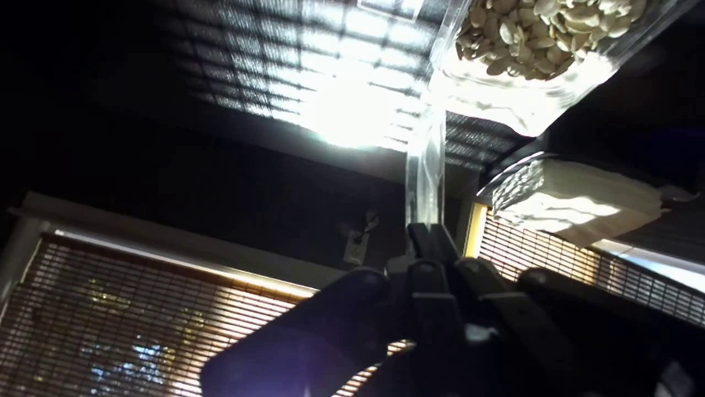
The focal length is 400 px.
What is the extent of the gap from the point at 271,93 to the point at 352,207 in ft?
2.944

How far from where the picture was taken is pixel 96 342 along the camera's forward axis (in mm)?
1464

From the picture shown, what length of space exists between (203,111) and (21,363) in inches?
52.72

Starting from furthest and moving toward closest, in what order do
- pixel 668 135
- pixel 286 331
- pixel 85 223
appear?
pixel 85 223 → pixel 668 135 → pixel 286 331

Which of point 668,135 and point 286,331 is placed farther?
point 668,135

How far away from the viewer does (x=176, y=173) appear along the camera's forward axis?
1.515 m

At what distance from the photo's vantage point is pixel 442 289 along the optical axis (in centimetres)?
11.3

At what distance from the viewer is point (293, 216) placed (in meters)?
1.519

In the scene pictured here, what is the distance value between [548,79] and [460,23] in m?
0.118

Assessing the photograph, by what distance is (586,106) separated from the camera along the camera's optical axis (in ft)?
1.660

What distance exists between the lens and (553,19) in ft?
1.069

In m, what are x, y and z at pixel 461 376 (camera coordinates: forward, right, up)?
(0.074, 0.019, -0.032)

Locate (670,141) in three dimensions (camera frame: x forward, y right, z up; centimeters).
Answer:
(53.6, 41.7, 7.9)

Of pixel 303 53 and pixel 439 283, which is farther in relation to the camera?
pixel 303 53

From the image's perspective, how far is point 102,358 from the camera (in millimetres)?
1457

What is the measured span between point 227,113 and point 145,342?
1102 millimetres

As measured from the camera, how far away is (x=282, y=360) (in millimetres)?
88
